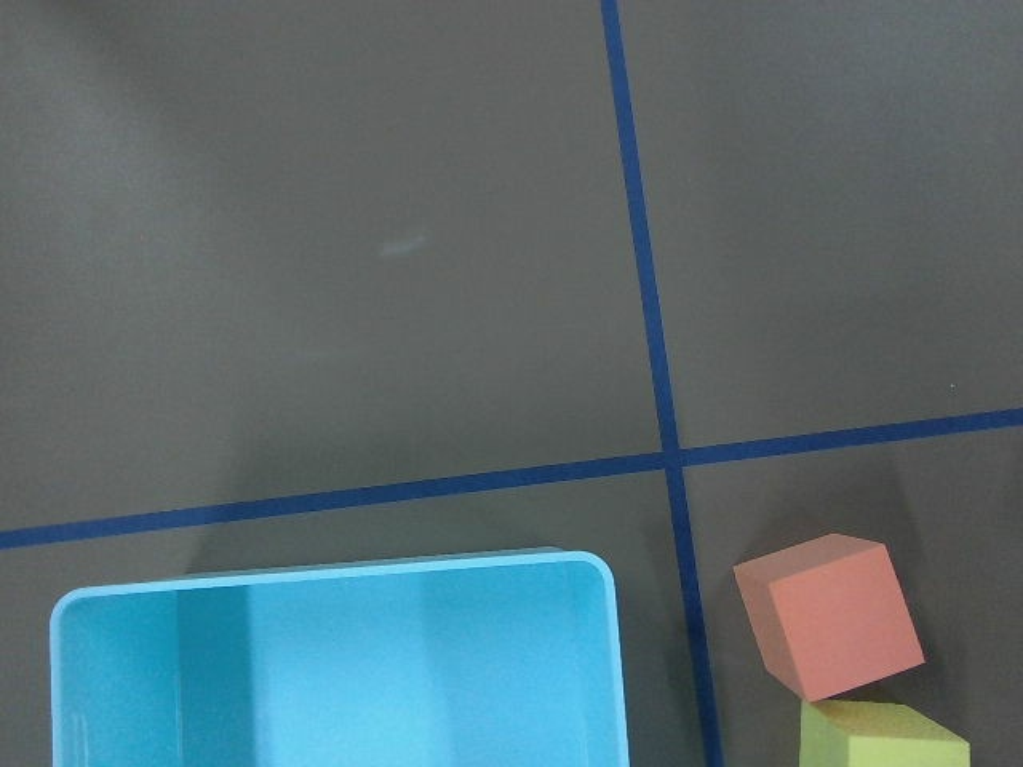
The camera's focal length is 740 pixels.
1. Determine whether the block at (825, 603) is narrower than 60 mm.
no
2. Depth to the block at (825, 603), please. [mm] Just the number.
364
